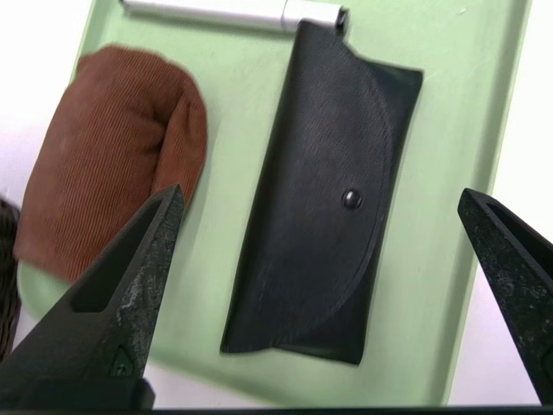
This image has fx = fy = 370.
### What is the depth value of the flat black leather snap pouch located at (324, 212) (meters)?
0.177 meters or so.

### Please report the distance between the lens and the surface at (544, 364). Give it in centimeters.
Looks like 7.8 centimeters.

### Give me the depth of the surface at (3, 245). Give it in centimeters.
The camera is 22.9 centimeters from the surface at (3, 245).

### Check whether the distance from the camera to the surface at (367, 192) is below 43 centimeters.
Yes

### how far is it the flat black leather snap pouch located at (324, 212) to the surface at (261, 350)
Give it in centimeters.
Roughly 7.1 centimeters in a straight line.

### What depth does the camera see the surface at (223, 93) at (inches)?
Roughly 9.3 inches.

